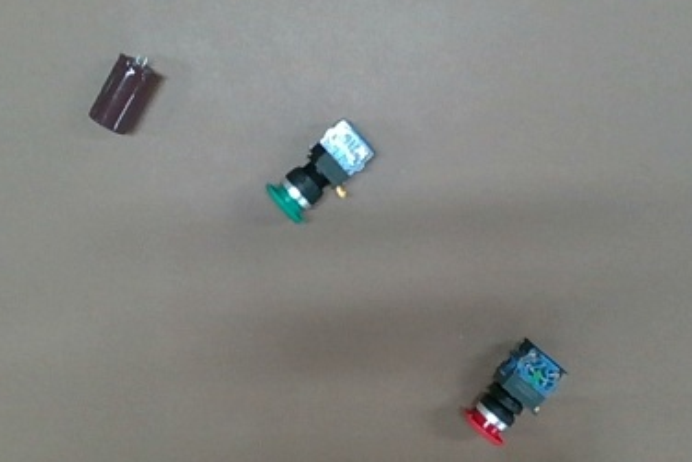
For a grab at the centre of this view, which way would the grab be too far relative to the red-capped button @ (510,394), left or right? left
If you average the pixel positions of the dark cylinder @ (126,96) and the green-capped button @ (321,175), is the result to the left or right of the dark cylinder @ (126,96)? right
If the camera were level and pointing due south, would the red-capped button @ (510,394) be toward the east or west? west
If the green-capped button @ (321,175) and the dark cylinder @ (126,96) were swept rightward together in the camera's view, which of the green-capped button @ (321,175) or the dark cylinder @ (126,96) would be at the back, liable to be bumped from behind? the dark cylinder
